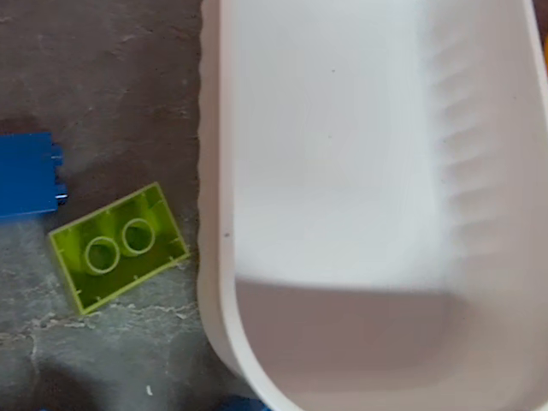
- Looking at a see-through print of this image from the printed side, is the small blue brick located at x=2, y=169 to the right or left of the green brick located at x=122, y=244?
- left
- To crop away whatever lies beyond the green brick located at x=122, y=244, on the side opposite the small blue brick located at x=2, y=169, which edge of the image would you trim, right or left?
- right
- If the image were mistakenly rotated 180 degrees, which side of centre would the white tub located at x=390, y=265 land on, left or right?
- left
